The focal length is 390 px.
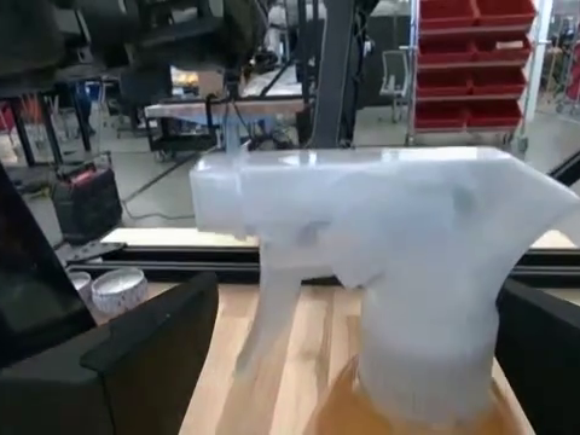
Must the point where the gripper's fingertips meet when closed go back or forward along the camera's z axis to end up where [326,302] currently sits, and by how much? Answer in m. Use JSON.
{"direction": "forward", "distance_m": 0.373}

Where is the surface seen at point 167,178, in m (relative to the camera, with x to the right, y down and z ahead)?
(-1.222, -0.393, 4.009)

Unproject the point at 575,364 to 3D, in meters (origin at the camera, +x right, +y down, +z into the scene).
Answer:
(0.054, 0.028, 0.069)

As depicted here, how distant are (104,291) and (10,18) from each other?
0.40 meters

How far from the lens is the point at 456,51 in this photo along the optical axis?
3744 mm

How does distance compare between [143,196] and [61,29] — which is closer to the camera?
[61,29]

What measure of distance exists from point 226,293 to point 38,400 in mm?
481

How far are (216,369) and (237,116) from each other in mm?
1832

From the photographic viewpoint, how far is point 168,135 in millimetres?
4948

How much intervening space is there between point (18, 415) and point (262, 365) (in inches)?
14.39

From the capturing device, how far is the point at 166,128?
5010 mm

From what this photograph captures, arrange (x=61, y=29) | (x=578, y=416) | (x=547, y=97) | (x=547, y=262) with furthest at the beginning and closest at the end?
(x=547, y=97) → (x=547, y=262) → (x=61, y=29) → (x=578, y=416)

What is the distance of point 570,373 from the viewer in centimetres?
7.1

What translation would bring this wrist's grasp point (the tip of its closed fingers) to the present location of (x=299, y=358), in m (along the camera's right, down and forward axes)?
(-0.008, 0.122, 0.286)

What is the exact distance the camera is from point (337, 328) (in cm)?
43.5

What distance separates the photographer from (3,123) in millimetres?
4068

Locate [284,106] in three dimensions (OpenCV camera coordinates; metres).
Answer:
(-0.026, -0.583, 2.079)

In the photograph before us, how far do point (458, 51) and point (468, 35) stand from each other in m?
0.16

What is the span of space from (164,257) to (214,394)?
28.2 centimetres

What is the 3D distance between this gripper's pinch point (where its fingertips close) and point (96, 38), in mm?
169

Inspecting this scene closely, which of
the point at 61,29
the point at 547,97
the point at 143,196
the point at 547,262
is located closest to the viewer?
the point at 61,29

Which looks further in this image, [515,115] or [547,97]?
[547,97]

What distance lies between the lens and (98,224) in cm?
284.3

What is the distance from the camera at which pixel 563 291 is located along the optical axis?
465mm

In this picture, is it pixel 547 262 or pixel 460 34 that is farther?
pixel 460 34

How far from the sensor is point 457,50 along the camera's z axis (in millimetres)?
3743

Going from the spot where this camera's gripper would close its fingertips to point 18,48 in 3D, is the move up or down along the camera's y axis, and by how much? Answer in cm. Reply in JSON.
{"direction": "up", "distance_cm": 7.6}
